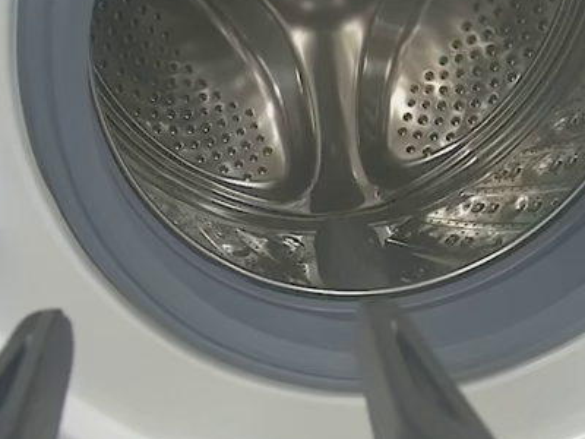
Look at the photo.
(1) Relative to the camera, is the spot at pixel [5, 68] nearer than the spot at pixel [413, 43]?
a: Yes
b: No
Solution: a: Yes
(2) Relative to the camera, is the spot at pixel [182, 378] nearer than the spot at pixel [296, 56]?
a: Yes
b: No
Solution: a: Yes
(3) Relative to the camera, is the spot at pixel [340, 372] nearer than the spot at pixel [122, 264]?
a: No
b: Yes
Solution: a: No
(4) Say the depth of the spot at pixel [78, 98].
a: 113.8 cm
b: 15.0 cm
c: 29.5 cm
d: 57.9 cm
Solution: c: 29.5 cm
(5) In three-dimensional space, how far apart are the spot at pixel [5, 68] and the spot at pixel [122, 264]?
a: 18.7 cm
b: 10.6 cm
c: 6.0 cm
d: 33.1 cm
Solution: b: 10.6 cm
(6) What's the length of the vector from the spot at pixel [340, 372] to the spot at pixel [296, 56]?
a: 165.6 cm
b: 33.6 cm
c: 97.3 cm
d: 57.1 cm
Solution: b: 33.6 cm
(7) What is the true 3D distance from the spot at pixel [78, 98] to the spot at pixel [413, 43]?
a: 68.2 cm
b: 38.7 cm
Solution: b: 38.7 cm
